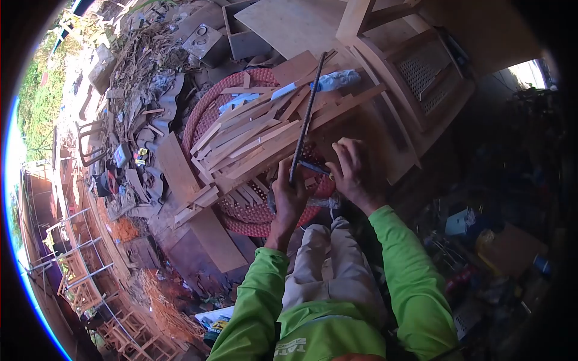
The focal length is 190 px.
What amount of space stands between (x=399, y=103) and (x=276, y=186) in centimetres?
51.2

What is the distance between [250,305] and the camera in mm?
300

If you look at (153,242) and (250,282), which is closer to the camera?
(250,282)

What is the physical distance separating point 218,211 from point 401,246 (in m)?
0.605

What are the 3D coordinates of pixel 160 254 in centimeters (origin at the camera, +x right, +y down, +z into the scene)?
(-143.9, 82.6, 156.6)

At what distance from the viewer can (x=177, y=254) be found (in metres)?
1.382

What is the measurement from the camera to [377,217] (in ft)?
1.198

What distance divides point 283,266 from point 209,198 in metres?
0.296

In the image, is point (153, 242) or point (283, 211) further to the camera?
point (153, 242)

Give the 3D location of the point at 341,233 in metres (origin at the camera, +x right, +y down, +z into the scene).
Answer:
(0.300, 0.308, 1.010)

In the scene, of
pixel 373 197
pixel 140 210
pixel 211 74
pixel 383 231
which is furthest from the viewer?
pixel 140 210

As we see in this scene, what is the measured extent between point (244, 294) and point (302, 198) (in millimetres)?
249

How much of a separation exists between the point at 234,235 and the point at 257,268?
89.6 centimetres

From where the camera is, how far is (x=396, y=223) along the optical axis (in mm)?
342

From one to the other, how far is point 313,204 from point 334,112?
0.286 metres

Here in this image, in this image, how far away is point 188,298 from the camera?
149.4cm

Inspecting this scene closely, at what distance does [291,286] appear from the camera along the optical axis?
592 millimetres

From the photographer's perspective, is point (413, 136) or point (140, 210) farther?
point (140, 210)

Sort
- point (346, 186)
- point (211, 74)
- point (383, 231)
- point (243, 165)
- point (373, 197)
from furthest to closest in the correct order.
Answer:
point (211, 74) → point (373, 197) → point (243, 165) → point (346, 186) → point (383, 231)

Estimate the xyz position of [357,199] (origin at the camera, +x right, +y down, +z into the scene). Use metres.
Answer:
(0.154, 0.044, 0.396)

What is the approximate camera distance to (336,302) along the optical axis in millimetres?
502

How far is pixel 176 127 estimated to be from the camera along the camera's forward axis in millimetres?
1160

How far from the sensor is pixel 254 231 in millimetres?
646
